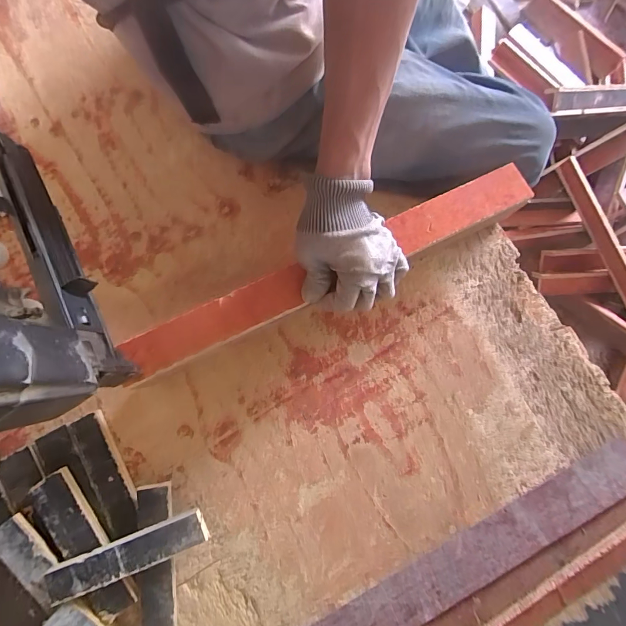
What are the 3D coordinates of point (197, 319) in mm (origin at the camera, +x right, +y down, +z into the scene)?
(-128, 7, 402)

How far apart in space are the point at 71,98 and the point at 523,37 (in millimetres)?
1316

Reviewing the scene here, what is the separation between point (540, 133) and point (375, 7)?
290mm

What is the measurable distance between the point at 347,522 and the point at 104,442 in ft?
0.975

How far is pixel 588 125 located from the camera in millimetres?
1056

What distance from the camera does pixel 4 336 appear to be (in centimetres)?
22.2

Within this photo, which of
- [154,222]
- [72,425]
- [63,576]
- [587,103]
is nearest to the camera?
[63,576]

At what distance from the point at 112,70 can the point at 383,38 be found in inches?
17.04

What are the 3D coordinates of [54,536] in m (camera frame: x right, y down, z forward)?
(-0.276, 0.239, 0.389)

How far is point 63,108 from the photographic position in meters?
0.506

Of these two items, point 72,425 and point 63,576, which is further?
point 72,425

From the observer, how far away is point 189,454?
0.429 meters

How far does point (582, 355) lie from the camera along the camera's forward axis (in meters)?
0.460

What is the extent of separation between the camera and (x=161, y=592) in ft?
1.254

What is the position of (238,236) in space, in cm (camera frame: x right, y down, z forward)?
(-9.9, -10.2, 48.2)

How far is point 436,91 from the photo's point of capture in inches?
16.00

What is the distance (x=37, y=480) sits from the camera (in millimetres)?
409

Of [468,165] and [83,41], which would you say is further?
[83,41]

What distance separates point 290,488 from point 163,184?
421mm

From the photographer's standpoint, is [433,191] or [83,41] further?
[83,41]

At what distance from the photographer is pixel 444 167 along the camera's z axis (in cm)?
43.2

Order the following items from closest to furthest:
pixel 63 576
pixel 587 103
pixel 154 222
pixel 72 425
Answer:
pixel 63 576
pixel 72 425
pixel 154 222
pixel 587 103

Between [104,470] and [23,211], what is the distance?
29.1 centimetres
